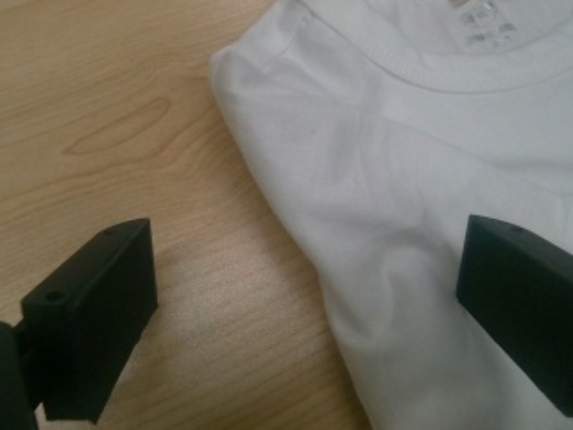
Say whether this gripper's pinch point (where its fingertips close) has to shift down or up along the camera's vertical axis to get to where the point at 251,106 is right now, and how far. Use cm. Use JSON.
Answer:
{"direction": "up", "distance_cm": 3.6}

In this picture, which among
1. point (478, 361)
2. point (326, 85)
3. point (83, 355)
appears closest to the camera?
point (83, 355)

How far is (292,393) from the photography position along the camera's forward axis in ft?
0.333

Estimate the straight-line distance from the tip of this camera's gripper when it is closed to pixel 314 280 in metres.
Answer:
0.013

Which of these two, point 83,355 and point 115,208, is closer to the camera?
point 83,355

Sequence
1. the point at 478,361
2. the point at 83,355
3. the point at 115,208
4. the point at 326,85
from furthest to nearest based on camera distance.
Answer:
the point at 326,85
the point at 115,208
the point at 478,361
the point at 83,355

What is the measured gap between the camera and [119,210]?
0.112 metres

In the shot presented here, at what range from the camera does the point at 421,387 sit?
0.085m

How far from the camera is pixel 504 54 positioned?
157 millimetres

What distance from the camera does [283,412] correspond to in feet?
0.327

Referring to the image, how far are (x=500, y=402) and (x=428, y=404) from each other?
0.70 inches

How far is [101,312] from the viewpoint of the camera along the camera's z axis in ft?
0.216

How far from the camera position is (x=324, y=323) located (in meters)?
0.109

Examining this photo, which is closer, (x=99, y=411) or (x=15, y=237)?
(x=99, y=411)

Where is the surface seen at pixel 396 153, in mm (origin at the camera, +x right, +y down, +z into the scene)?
(33, -19, 118)

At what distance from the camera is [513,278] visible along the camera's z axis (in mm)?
78

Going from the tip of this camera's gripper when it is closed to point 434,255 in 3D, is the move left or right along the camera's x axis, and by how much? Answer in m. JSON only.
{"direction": "right", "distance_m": 0.031}

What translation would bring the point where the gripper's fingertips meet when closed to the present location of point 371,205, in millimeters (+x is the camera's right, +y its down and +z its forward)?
(19, -9, -5)

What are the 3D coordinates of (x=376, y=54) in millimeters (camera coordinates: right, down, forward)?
(34, -61, 148)

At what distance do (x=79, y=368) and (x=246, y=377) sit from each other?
50 millimetres

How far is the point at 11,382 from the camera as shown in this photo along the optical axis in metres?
0.048

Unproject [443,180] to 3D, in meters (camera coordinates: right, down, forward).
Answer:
(0.048, -0.011, 0.121)

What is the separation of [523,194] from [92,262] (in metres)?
0.133

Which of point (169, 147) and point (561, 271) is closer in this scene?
point (561, 271)

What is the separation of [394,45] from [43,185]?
0.133 meters

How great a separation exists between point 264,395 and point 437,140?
3.80 inches

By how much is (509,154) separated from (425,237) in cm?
6.5
